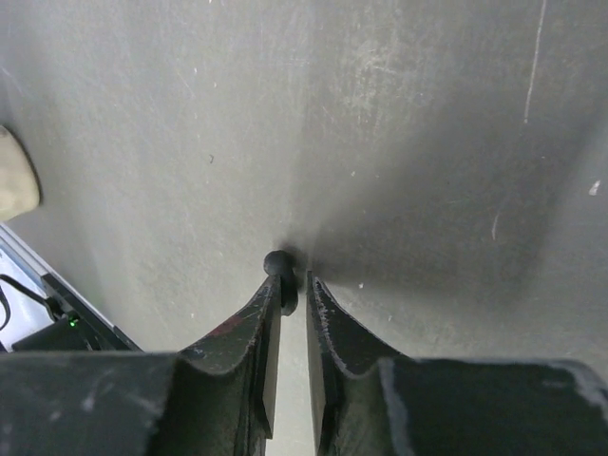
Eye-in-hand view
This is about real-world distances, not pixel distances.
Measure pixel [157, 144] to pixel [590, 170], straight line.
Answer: 17.9cm
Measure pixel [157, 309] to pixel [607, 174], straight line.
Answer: 27.3cm
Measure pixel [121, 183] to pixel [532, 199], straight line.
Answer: 22.3cm
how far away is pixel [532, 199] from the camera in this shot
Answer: 9.4cm
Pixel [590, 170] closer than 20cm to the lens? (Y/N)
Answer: Y
